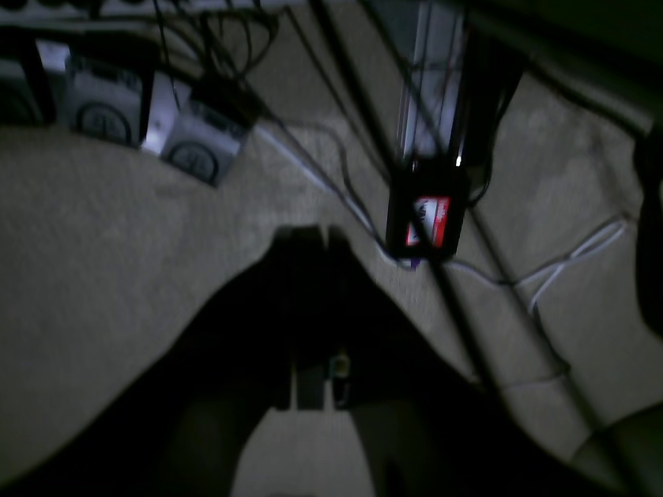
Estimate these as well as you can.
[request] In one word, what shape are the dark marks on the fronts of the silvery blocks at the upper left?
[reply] Round
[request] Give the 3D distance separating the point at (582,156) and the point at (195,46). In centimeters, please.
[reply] approximately 60.7 centimeters
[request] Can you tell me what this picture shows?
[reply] A dim, blurry view of a dark gripper over a grey-brown surface, with loose cables, silvery block-like objects at the upper left and a black device with a red and white label.
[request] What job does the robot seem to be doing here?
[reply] Unclear; no object is visibly being handled
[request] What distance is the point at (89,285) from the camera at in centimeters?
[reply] approximately 76.3 centimeters
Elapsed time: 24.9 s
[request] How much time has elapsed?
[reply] 24.9 seconds
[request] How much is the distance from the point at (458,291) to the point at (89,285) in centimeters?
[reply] approximately 69.8 centimeters
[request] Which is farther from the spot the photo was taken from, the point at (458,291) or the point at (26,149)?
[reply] the point at (458,291)
